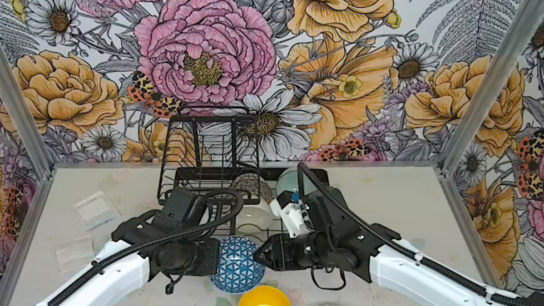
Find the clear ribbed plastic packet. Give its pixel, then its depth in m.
(78, 248), 1.060 m
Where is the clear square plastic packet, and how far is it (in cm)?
(97, 213), 112.0 cm
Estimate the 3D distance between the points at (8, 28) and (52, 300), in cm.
75.7
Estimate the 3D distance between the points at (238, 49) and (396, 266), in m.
0.66
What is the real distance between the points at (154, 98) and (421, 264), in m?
0.79
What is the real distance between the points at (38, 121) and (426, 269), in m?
1.04
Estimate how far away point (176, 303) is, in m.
0.96
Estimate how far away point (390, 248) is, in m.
0.58
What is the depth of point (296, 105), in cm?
112.4
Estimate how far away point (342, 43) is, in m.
0.99
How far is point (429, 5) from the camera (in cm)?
93.1
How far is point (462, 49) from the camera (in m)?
1.01
